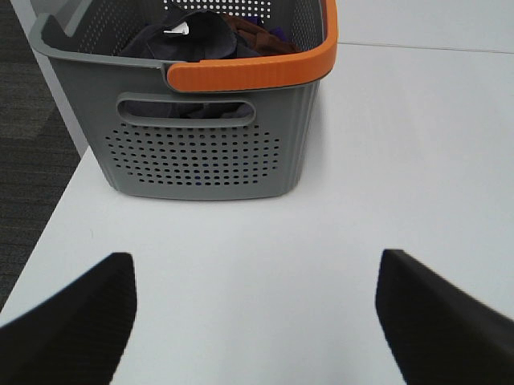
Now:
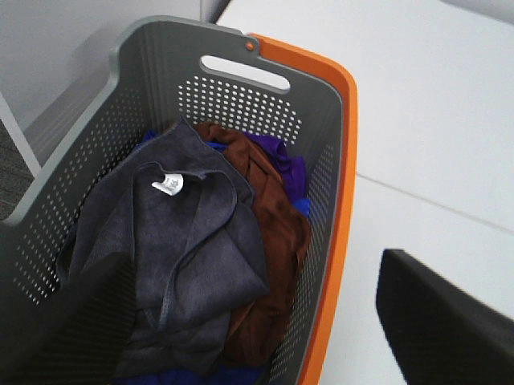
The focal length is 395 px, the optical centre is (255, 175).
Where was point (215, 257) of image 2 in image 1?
hidden
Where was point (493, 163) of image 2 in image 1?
[437, 17]
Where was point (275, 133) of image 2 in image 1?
[251, 13]
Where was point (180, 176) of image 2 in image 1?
[184, 24]
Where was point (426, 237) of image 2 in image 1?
[400, 68]
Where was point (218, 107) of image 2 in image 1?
[198, 1]
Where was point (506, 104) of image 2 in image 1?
out of view
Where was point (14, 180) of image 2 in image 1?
[15, 206]
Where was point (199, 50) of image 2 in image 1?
out of view
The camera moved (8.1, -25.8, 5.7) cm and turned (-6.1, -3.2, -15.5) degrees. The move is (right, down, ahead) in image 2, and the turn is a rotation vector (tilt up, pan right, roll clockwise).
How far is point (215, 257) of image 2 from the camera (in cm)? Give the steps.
Same point in image 1: hidden, so can't triangulate
Estimated depth ~ 40.7 cm
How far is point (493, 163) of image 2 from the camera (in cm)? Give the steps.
Same point in image 1: (437, 17)
Lens distortion: small
Without the rotation = (437, 17) rotated by (6.1, 3.2, 15.5) degrees = (518, 23)
Disparity in y = 23 - 163 = -140 px
Pixels from centre = 23 - 175 = -152 px
Depth = (focal length * move down - pixels from centre * move ahead) / disparity = (395 * (-25.8) - (-152) * 5.7) / (-140) = (-10191 - (-866.4)) / (-140) = -9324.6 / (-140) = 66.6 cm
